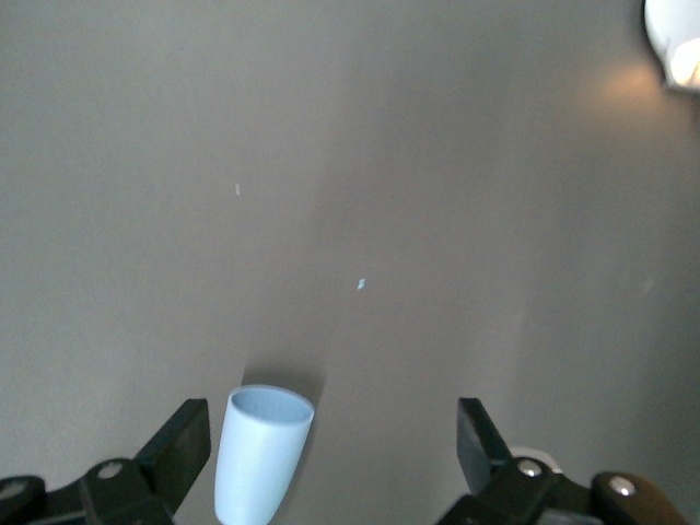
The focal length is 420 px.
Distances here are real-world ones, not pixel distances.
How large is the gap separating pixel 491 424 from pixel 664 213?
580mm

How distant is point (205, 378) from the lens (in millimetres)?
408

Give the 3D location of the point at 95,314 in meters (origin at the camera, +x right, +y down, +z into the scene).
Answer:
(-0.234, 0.046, 0.382)

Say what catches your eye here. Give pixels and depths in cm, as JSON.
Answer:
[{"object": "cup", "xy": [259, 453], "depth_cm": 35.0}]

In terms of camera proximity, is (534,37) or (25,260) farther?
(534,37)

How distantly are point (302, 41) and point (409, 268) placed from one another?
0.260 metres

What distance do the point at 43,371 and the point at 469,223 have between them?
1.459ft

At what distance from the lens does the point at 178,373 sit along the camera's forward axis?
402 mm

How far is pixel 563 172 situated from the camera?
0.515 m

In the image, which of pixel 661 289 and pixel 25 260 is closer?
pixel 25 260

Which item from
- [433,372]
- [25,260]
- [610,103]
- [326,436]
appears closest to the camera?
[25,260]

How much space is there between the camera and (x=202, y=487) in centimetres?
40.9

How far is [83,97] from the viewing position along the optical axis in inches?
14.80

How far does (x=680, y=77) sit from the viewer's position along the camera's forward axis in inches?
21.10

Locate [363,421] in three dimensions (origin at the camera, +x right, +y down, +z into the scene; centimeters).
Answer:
(1.1, 16.8, 45.2)

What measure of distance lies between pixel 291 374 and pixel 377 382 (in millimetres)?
94

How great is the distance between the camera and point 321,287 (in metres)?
0.437

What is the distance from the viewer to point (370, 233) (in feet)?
1.477
